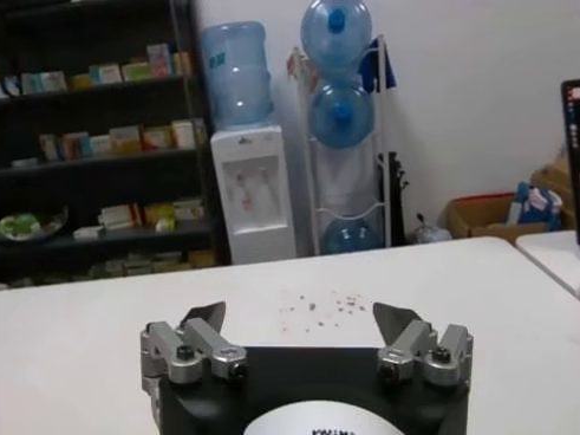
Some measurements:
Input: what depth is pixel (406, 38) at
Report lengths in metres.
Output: It's about 1.833m away.
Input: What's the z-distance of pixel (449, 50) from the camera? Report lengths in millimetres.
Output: Approximately 1854mm.
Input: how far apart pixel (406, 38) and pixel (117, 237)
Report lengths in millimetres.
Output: They're about 1668mm apart.
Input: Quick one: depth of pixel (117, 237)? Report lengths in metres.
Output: Roughly 1.857m from the viewpoint.
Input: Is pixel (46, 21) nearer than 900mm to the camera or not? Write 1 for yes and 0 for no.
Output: 0
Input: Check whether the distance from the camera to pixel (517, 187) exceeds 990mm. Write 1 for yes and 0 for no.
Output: 1
